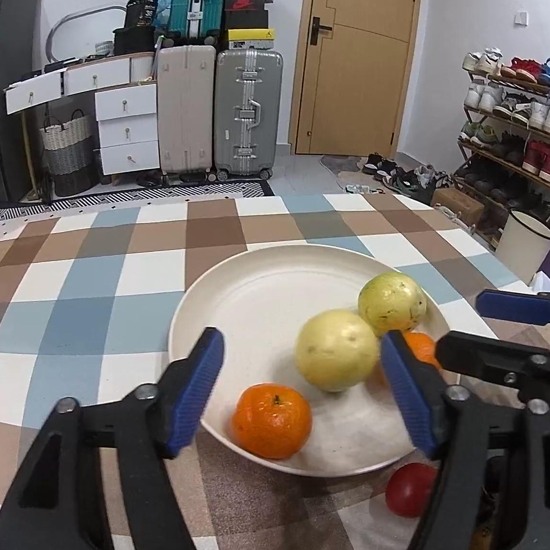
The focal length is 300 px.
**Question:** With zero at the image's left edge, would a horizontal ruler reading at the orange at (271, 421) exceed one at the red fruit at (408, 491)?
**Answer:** No

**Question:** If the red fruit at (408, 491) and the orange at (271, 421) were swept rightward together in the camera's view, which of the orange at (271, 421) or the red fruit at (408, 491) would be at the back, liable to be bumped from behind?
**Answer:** The orange

